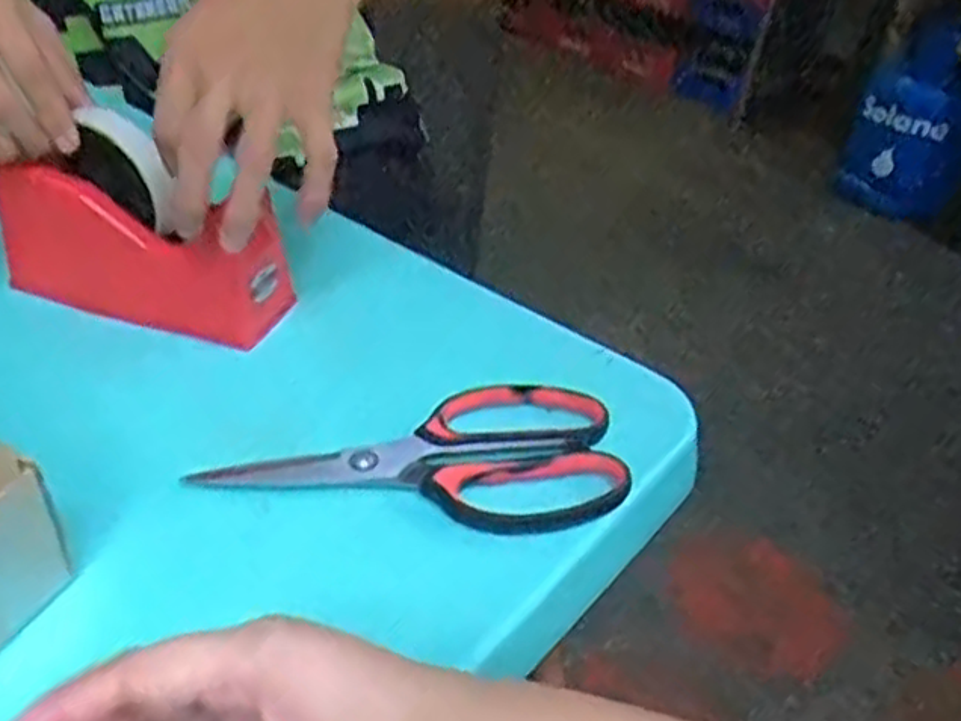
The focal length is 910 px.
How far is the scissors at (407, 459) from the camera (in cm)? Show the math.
Opposite edges: (180, 479), (631, 476)
Actual size across the view ≈ 22.4 cm
Size in pixels = √((631 − 180)² + (479 − 476)²) = 451 px
Depth = focal length × actual size / size in pixels = 910 × 22.4 / 451 = 45.2 cm
